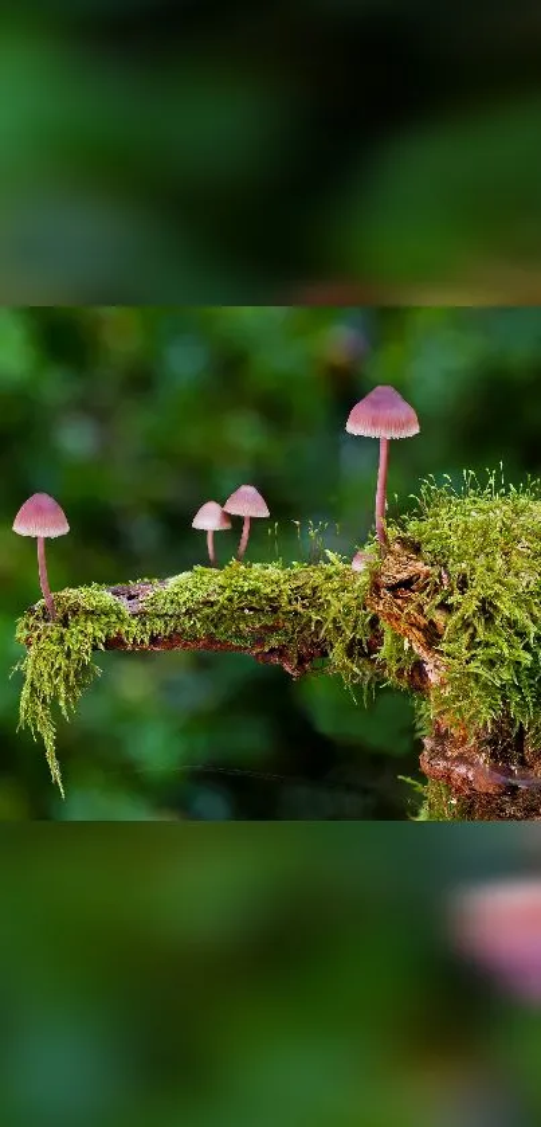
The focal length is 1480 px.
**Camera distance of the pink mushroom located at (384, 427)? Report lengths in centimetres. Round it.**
57

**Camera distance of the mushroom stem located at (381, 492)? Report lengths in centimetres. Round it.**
58

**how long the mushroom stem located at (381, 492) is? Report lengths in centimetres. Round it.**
4

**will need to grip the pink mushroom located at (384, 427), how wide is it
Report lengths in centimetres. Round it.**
3

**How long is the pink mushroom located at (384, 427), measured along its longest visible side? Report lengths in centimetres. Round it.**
6

